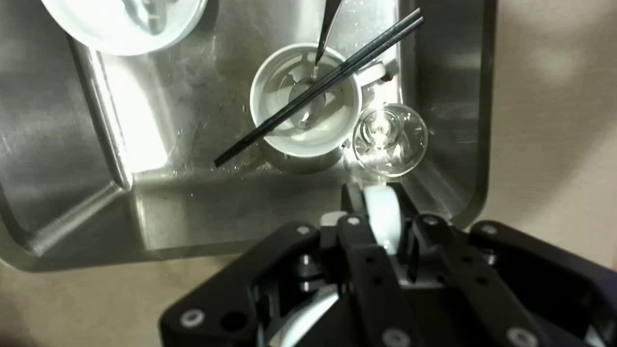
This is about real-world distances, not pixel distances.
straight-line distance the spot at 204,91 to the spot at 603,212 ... 16.0 in
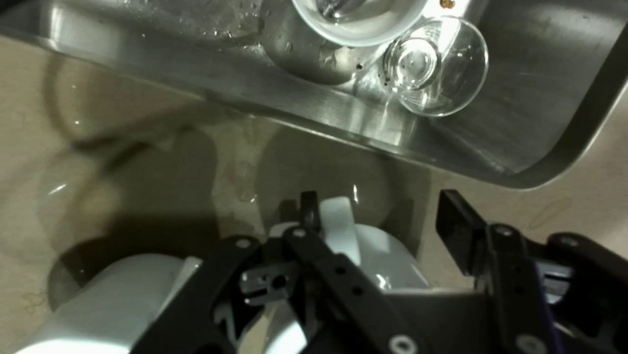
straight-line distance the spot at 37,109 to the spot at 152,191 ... 2.6 in
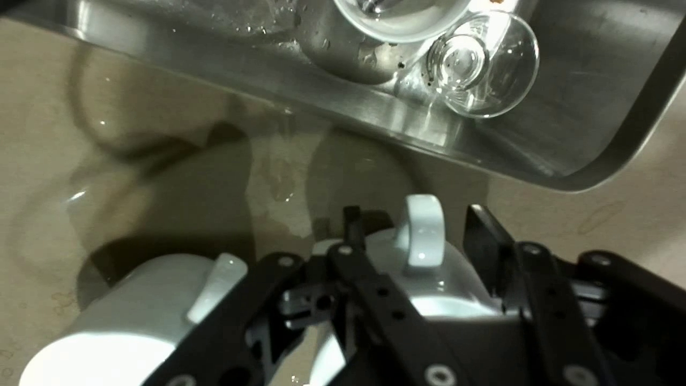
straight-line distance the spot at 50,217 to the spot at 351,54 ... 10.1 in
